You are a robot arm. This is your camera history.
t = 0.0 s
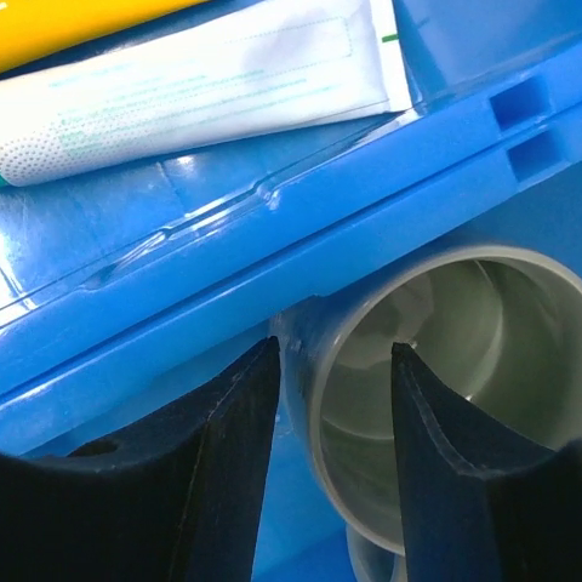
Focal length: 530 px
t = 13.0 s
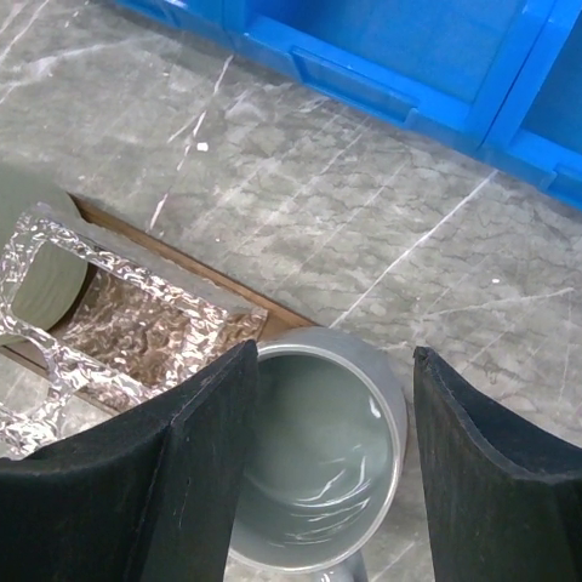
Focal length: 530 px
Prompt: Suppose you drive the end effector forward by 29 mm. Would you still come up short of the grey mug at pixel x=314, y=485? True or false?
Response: False

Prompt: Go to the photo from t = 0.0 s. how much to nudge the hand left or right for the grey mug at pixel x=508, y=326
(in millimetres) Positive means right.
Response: 67

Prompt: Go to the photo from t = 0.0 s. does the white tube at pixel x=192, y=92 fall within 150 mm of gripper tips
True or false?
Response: True

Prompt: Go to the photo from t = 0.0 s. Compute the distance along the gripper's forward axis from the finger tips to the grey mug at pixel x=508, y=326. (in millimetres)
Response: 41

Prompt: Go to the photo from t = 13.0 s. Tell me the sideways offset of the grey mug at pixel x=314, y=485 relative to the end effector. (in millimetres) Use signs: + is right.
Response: -15

